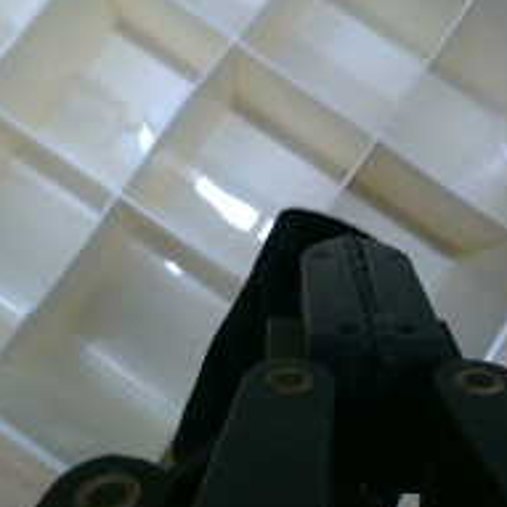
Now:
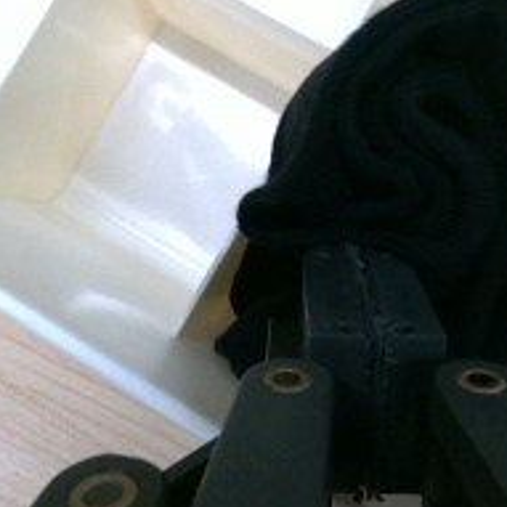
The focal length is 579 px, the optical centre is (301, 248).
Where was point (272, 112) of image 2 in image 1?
[221, 293]
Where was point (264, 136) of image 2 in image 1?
[215, 310]
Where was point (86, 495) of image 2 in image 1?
on the gripper
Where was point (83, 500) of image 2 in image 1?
on the gripper
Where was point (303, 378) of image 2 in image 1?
on the gripper
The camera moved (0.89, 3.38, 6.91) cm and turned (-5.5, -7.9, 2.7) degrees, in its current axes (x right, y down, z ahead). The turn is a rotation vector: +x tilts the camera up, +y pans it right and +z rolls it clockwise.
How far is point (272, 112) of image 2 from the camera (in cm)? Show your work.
Match in image 1: (221, 293)
Lens distortion: small
With the camera's turn undone = (221, 293) rotated by (5.5, 7.9, -2.7) degrees = (302, 239)
Shift in y = 239 - 112 = 127 px
Pixels from centre = 239 - 248 = -9 px
Depth = (focal length * move down - pixels from centre * move ahead) / shift = (579 * 3.38 - (-9) * 6.91) / 127 = (1957.02 - (-62.19)) / 127 = 2019.21 / 127 = 15.9 cm
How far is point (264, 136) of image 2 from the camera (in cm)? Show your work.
Match in image 1: (215, 310)
Lens distortion: small
With the camera's turn undone = (215, 310) rotated by (5.5, 7.9, -2.7) degrees = (297, 256)
Shift in y = 256 - 136 = 120 px
Pixels from centre = 256 - 248 = 8 px
Depth = (focal length * move down - pixels from centre * move ahead) / shift = (579 * 3.38 - 8 * 6.91) / 120 = (1957.02 - 55.28) / 120 = 1901.74 / 120 = 15.8 cm
